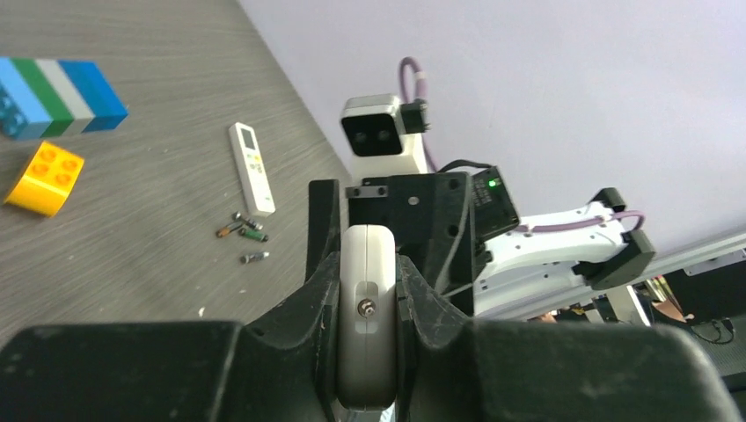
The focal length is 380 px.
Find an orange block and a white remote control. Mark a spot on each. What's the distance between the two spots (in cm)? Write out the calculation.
Orange block: pixel (42, 189), depth ≈ 30.4 cm
White remote control: pixel (259, 202), depth ≈ 54.1 cm
Difference in the image plane ≈ 10.6 cm
Depth difference = 54.1 - 30.4 = 23.7 cm
Distance = sqrt(difference in the image plane^2 + depth difference^2) = sqrt(10.6^2 + 23.7^2) = 26.0 cm
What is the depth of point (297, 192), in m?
0.667
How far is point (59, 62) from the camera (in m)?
0.369
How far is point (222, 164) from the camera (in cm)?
54.0
